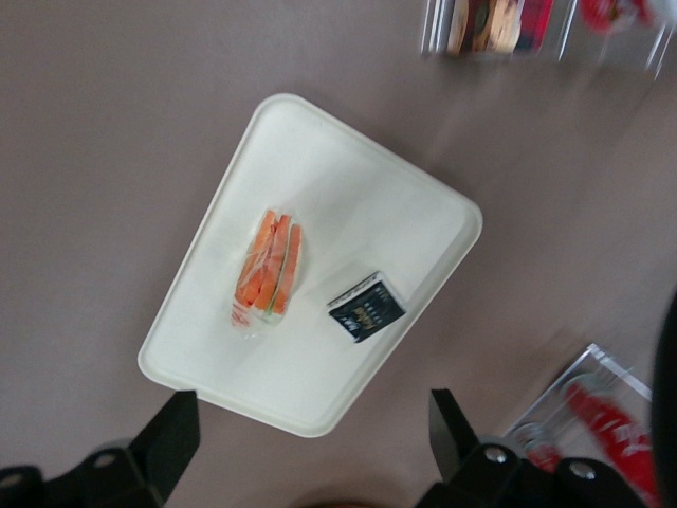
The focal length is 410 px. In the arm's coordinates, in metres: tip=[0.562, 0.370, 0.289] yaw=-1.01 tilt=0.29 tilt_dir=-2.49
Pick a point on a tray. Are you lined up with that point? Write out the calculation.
Tray: pixel (349, 191)
Where the gripper would land: (325, 190)
Error right in the picture ≈ 0.026 m
Error up in the picture ≈ -0.001 m
Picture right, in the arm's axes = (cos(yaw), sin(yaw)) = (cos(-1.01), sin(-1.01)) = (0.532, -0.847)
Picture up, in the arm's axes = (-sin(yaw), cos(yaw)) = (0.847, 0.532)
Move = error right × picture right + error up × picture up = 0.026 × (0.532, -0.847) + (-0.001) × (0.847, 0.532) = (0.013, -0.023) m
Target = tip + move = (0.562, 0.370) + (0.013, -0.023) = (0.575, 0.347) m
Length of the move = √(0.013² + (-0.023)²) = 0.026 m
Lined up (within 0.02 m)? 0.026 ≥ 0.02, so no
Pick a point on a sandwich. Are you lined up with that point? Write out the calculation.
Sandwich: pixel (269, 269)
Where the gripper would land: (325, 190)
Error right in the picture ≈ -0.054 m
Error up in the picture ≈ -0.052 m
Picture right, in the arm's axes = (cos(yaw), sin(yaw)) = (cos(-1.01), sin(-1.01)) = (0.532, -0.847)
Picture up, in the arm's axes = (-sin(yaw), cos(yaw)) = (0.847, 0.532)
Move = error right × picture right + error up × picture up = -0.054 × (0.532, -0.847) + (-0.052) × (0.847, 0.532) = (-0.073, 0.018) m
Target = tip + move = (0.562, 0.370) + (-0.073, 0.018) = (0.489, 0.388) m
Length of the move = √((-0.073)² + 0.018²) = 0.075 m
Lined up (within 0.02 m)? 0.075 ≥ 0.02, so no
